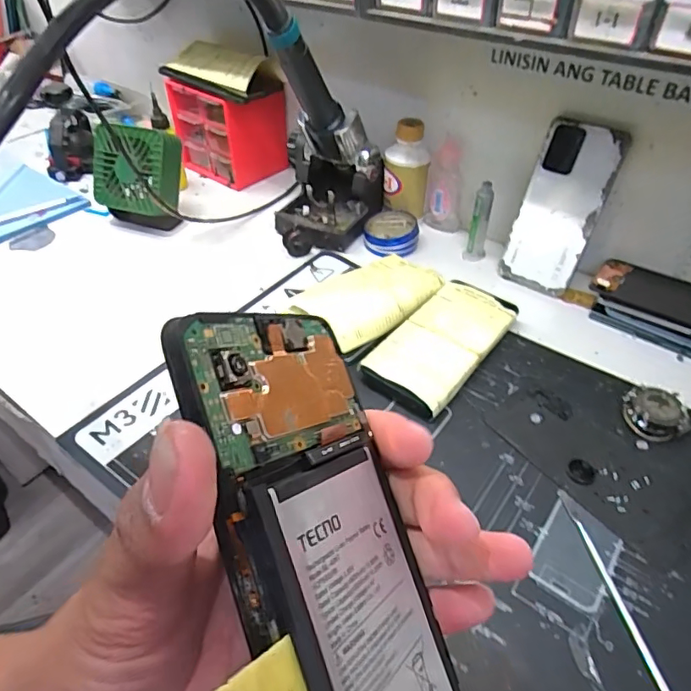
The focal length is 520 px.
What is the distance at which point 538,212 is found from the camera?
20.56 inches

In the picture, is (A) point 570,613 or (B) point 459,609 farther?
(A) point 570,613

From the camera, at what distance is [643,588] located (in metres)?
0.326

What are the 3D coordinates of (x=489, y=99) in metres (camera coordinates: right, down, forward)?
(0.149, -0.253, 0.535)

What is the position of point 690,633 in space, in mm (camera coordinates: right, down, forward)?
(203, 170, 306)

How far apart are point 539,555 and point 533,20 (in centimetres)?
36.9

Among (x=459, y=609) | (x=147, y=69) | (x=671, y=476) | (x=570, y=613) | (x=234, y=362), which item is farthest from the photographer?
(x=147, y=69)

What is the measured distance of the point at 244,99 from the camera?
624 millimetres

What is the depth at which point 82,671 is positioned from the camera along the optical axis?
5.33 inches

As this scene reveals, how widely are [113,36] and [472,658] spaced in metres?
0.925

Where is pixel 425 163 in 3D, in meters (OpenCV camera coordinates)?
(0.090, -0.205, 0.585)

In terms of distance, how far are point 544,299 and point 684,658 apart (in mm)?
333

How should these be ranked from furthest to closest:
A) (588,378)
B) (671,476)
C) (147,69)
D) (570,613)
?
(147,69) → (588,378) → (671,476) → (570,613)

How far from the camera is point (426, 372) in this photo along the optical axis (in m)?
0.420

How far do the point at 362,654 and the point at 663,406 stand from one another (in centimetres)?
36.0

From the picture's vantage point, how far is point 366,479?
167 mm

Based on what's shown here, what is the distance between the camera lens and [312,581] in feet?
0.428

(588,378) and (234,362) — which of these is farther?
(588,378)

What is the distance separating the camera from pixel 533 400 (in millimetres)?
435

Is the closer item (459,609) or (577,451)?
(459,609)

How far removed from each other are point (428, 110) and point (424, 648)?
0.552 m

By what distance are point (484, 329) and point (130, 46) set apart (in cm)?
73.8

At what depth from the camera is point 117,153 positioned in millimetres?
592
